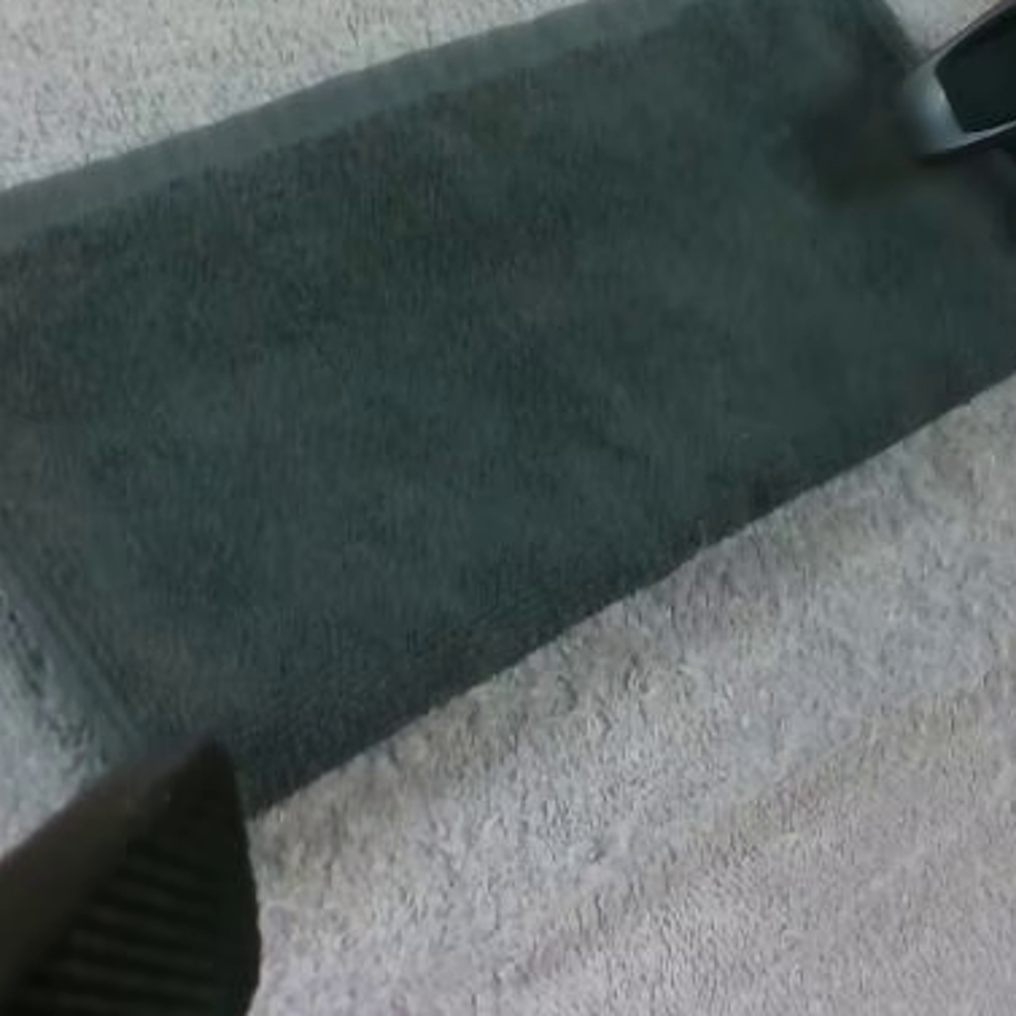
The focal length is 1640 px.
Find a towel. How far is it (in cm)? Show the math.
Position in the image: (456, 397)
Opposite edges: (357, 75), (624, 595)
Size in the image = sqrt((624 - 357)**2 + (595 - 75)**2) = 585 px
True size ~ 14.3 cm
Depth = focal length * true size / size in the image = 1640 * 14.3 / 585 = 40.1 cm
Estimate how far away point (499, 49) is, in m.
0.427
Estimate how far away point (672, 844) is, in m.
0.360
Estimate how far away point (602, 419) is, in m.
0.395
